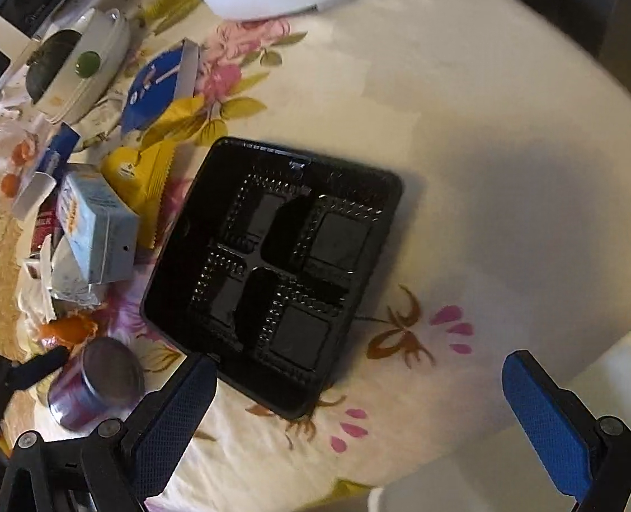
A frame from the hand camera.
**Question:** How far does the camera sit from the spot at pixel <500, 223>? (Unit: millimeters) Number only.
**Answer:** 149

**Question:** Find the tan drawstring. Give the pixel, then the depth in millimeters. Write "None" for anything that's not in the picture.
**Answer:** None

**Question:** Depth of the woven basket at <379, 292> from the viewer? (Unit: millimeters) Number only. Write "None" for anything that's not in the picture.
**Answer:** None

